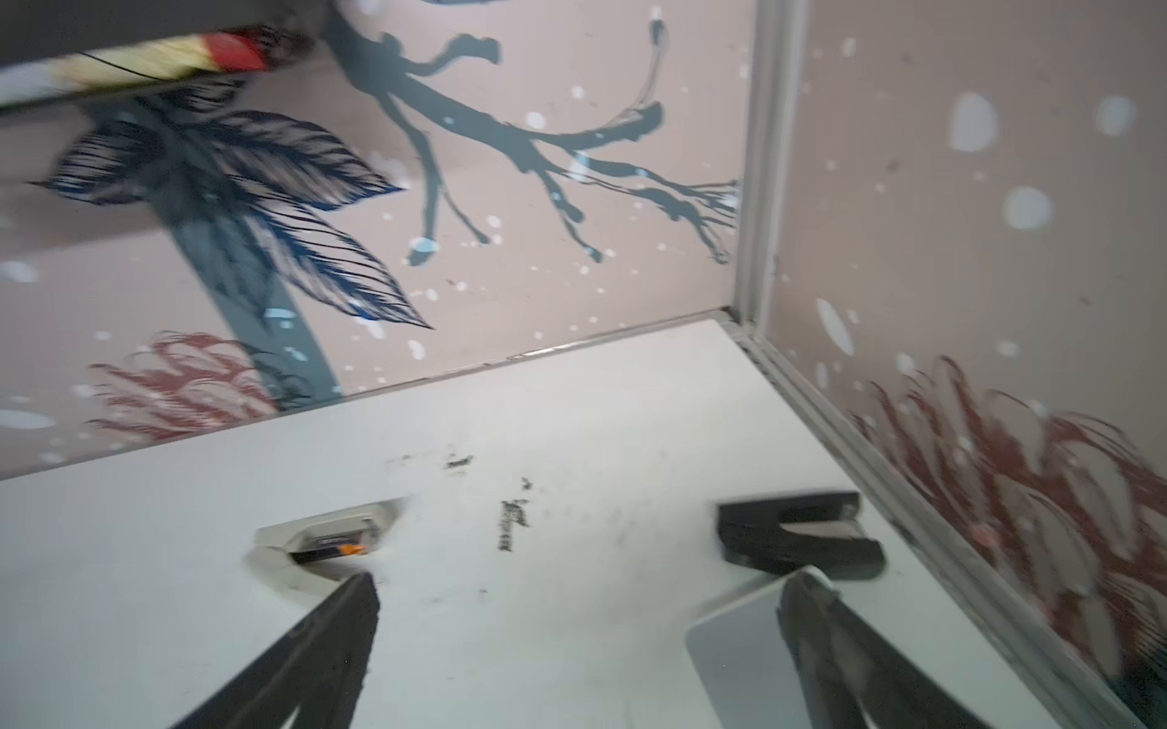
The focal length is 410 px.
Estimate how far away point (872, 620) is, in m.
0.261
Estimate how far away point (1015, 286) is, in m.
0.258
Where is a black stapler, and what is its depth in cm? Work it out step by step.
Pixel: (795, 537)
Opposite edges: (717, 535), (865, 535)
Apparent span = 865 − 717 = 148 px
Physical span ≈ 9.8 cm
Distance from the camera = focal length × physical span / apparent span = 410 × 9.8 / 148 = 27.1 cm
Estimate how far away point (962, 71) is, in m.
0.262
